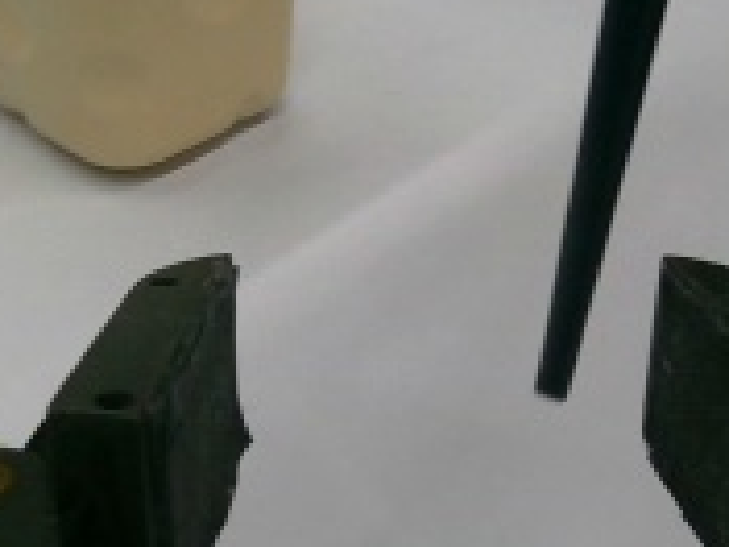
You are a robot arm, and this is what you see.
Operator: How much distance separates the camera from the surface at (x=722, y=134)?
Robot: About 0.328 meters
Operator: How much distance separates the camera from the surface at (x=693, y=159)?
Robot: About 0.313 meters
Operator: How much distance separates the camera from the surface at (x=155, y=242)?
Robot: About 0.254 meters
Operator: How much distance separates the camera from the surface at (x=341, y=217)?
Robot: About 0.271 meters
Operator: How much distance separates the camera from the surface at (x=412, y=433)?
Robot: About 0.211 meters
